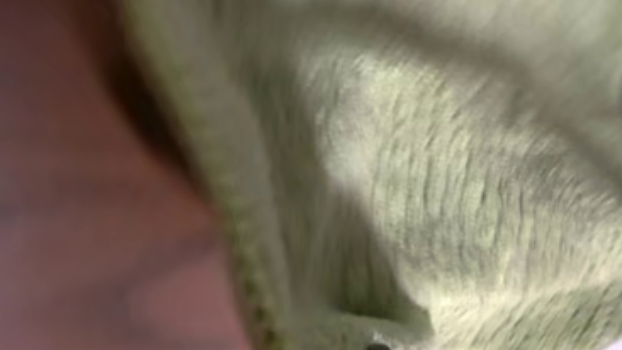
Tell me the distance from the viewpoint to the spot at pixel 201,0.

0.137m

Which one's further back, the spot at pixel 60,24 or the spot at pixel 186,318?

The spot at pixel 186,318

Report the point-to-point distance between the spot at pixel 51,48 and the spot at pixel 471,67.

0.148m

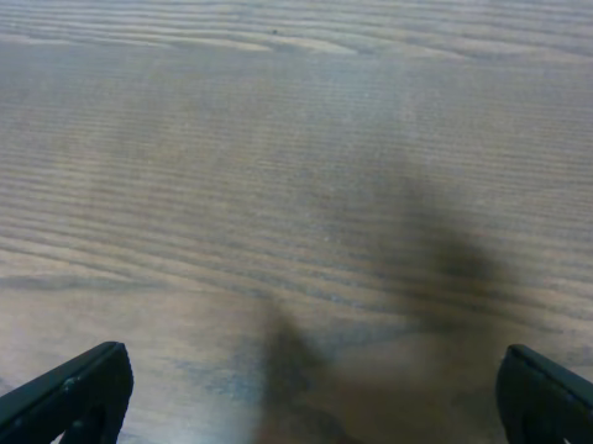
Tell me the distance from the viewpoint to the spot at pixel 176,46.

0.297m

Which one's further back, the spot at pixel 263,69 or the spot at pixel 274,307?

The spot at pixel 263,69

Report the point-to-point distance between the spot at pixel 539,331 and the spot at pixel 263,69.

0.224m

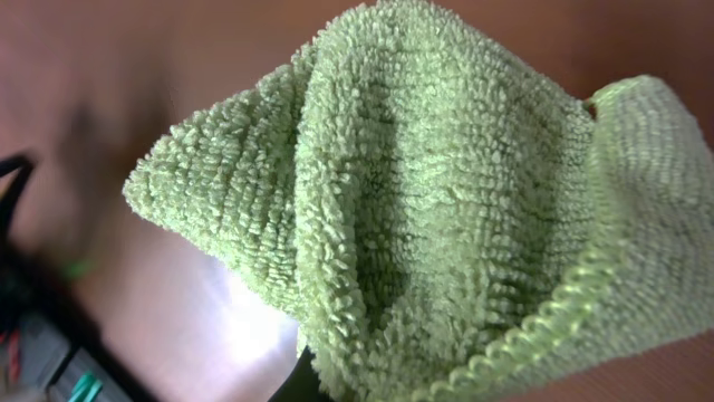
Tell me the distance from the viewpoint to the spot at pixel 611,73.

0.265m

Which one's further back, the spot at pixel 111,283 or the spot at pixel 560,385?

The spot at pixel 111,283

Report the point-to-point distance between the spot at pixel 111,283 and the spot at pixel 251,350.

0.172m

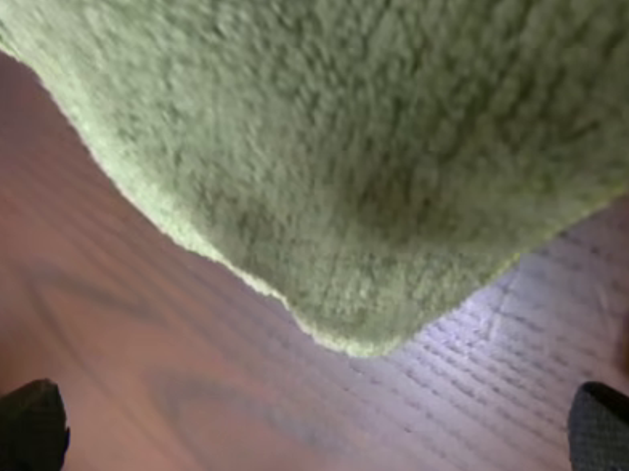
Tell me the distance from the viewpoint to the spot at pixel 4,228.

0.244m

Which one's further back, the spot at pixel 5,140 or the spot at pixel 616,178?

The spot at pixel 5,140

Report the point-to-point distance between the spot at pixel 143,367 and the spot at pixel 419,422.

0.124m

